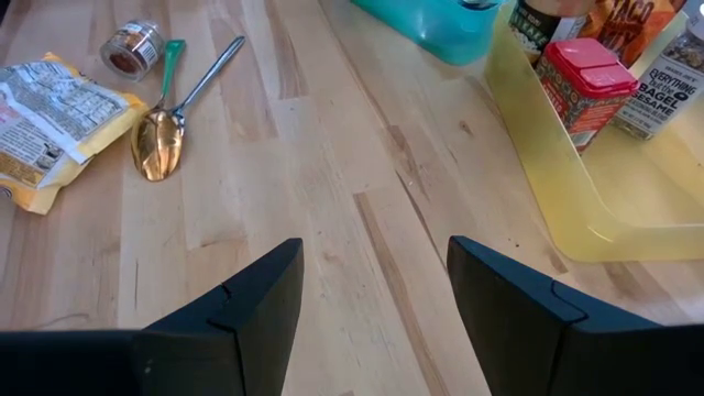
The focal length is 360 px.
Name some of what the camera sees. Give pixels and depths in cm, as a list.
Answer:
- small jar [132,46]: 34.3 cm
- gold spoon [161,139]: 30.5 cm

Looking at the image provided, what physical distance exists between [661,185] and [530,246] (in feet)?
0.484

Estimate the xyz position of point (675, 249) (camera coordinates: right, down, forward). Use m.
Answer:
(0.226, 0.037, 0.248)

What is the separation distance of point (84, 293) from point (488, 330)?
0.268 metres

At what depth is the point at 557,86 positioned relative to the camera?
0.286m

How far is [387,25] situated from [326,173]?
0.241 m

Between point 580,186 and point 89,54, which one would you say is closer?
point 580,186

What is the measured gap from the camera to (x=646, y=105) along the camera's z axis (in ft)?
1.051

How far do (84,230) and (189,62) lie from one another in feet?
0.689

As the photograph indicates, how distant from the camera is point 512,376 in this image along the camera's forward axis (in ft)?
0.262

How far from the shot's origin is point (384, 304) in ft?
0.805

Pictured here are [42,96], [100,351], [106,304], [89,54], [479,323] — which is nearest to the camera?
[100,351]

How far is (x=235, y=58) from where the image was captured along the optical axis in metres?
0.393

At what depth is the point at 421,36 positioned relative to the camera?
1.345 feet

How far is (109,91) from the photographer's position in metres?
0.307

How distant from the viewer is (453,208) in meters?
0.292

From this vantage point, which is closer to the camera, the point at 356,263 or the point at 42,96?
the point at 356,263

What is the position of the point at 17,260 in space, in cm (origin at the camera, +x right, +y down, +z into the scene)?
(-23.9, 4.6, 25.4)
